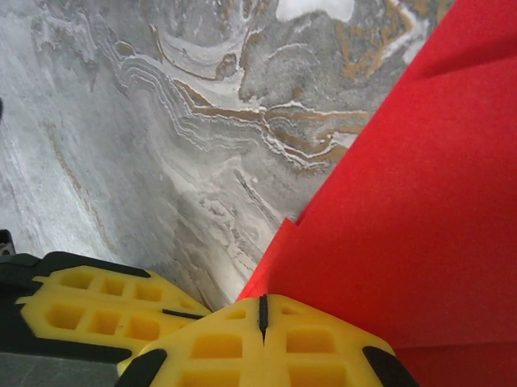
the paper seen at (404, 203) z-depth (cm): 6
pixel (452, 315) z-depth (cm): 6
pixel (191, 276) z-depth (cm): 13
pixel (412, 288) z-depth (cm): 7
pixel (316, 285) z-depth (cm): 8
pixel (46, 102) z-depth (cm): 22
